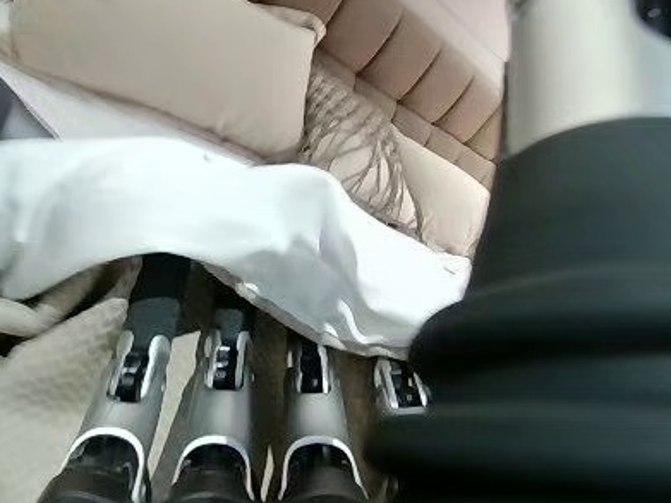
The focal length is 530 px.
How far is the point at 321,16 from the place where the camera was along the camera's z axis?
1275 millimetres

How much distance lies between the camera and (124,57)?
0.821 meters

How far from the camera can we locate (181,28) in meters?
0.900

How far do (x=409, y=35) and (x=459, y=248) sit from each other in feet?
1.953

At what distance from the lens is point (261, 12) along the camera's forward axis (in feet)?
3.689

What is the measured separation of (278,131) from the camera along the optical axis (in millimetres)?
1075

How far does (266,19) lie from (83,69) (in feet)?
1.535

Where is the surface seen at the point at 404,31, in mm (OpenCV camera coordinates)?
(183, -594, 1430)

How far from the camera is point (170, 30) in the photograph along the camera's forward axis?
0.883m

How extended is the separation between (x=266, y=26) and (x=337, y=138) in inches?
11.13

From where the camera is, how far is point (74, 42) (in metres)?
0.769

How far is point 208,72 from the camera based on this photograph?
37.02 inches

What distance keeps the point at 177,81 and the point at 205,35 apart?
11.7cm

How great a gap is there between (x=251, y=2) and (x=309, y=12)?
0.531 ft

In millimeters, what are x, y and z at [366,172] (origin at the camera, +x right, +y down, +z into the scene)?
(69, -179, 1198)

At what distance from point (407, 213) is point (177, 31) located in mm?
683

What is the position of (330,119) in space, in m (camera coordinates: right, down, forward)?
(-0.011, -0.296, 1.171)

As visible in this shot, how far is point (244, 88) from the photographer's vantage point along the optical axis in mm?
1003
